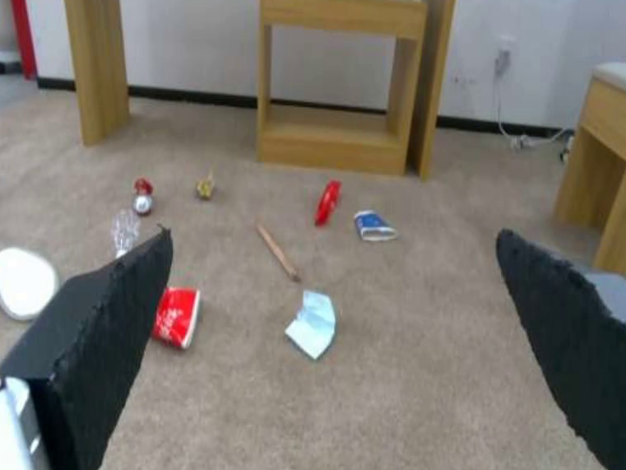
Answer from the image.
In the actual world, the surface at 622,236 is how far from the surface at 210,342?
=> 42.4 inches
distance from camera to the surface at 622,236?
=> 41.9 inches
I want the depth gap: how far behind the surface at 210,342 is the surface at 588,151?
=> 19.9 inches
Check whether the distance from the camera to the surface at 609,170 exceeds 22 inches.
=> yes
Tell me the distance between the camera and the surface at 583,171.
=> 52.5 inches
